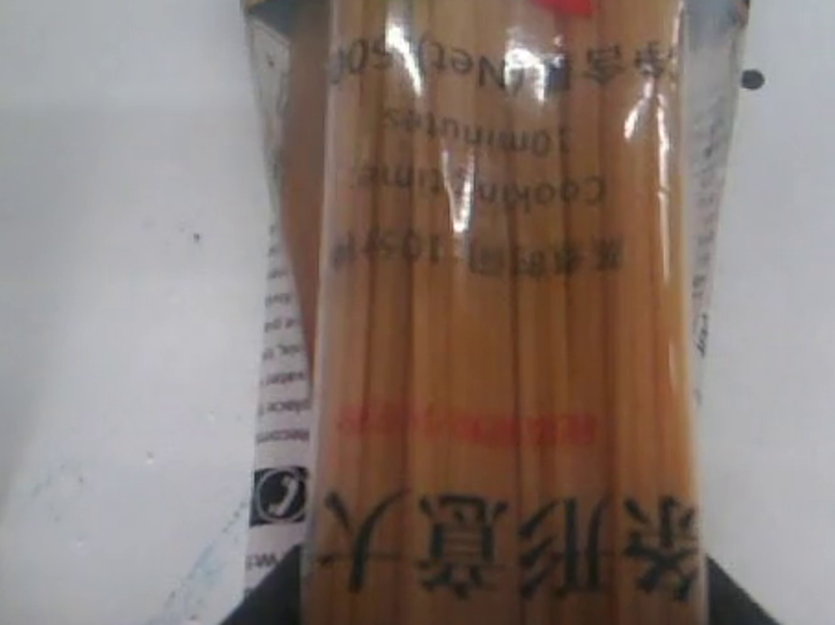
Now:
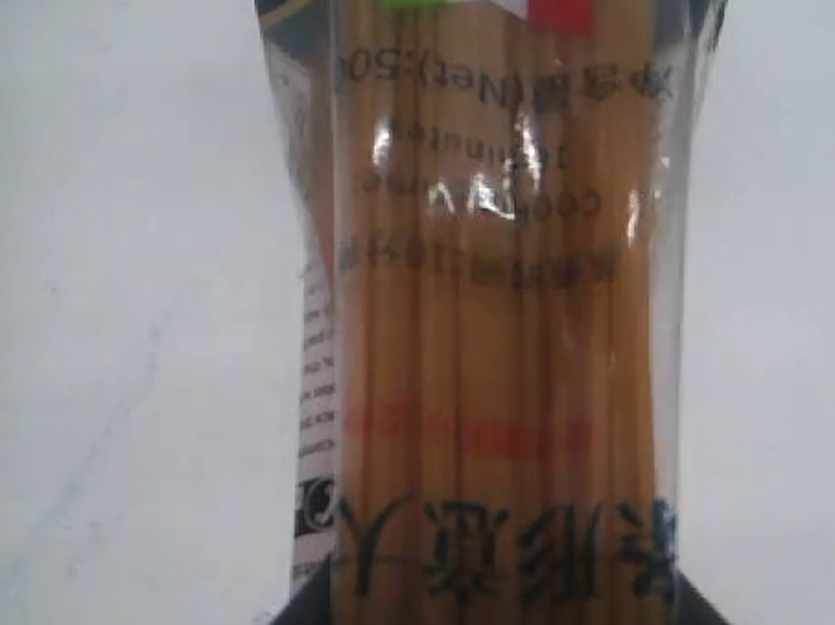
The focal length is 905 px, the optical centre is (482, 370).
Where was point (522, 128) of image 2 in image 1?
moved
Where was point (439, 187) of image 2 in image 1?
moved
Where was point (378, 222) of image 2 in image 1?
moved
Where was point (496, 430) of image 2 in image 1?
moved
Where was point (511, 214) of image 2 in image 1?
moved
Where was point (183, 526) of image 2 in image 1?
out of view
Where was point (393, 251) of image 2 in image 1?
moved
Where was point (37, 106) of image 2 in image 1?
out of view
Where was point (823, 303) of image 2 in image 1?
out of view
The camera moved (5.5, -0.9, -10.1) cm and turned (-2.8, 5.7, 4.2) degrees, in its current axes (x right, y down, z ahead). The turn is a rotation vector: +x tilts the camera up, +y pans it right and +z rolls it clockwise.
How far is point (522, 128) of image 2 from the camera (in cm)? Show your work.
In image 1: it moved, so can't triangulate
Depth by eye ≈ 9.3 cm
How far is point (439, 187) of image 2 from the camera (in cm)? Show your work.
In image 1: it moved, so can't triangulate
Depth by eye ≈ 8.9 cm
